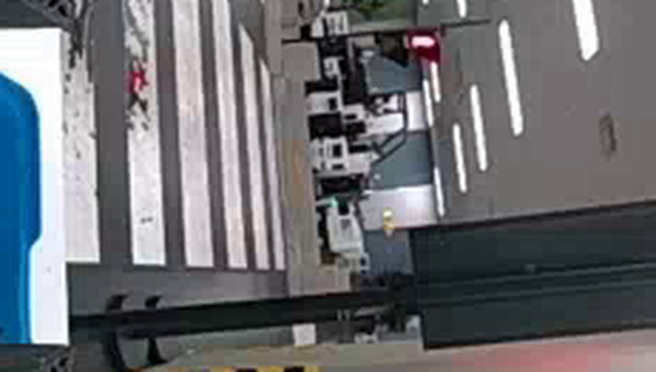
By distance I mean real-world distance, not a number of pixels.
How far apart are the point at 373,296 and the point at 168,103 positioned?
2.129m

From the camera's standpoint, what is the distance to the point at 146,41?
3.102 m

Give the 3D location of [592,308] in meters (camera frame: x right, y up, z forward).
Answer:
(0.708, -0.330, 1.706)

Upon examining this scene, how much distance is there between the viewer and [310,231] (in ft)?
25.622

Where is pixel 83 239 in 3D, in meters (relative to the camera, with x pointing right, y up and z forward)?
(-0.917, -0.203, 2.255)

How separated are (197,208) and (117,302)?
1.290m

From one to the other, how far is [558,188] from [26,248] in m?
5.645

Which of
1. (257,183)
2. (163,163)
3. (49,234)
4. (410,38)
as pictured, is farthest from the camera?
(410,38)

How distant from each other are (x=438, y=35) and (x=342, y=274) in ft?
10.867

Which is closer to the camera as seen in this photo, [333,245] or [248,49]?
[248,49]

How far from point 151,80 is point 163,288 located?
1064 millimetres

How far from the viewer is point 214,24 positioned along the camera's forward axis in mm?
4637

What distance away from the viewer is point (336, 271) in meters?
8.097

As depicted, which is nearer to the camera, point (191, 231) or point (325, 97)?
point (191, 231)

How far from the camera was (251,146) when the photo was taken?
5.587m

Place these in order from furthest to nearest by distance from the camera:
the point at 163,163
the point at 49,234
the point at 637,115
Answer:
1. the point at 637,115
2. the point at 163,163
3. the point at 49,234

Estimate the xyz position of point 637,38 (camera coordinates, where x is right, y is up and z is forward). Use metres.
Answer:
(1.842, 0.884, 3.780)

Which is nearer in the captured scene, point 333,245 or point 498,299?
point 498,299

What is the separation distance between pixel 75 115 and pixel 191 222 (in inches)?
54.72

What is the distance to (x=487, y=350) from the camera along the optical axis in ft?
7.856

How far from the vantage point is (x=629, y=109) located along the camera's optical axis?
4.001m

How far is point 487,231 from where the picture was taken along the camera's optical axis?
5.791ft

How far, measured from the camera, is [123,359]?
7.953 ft
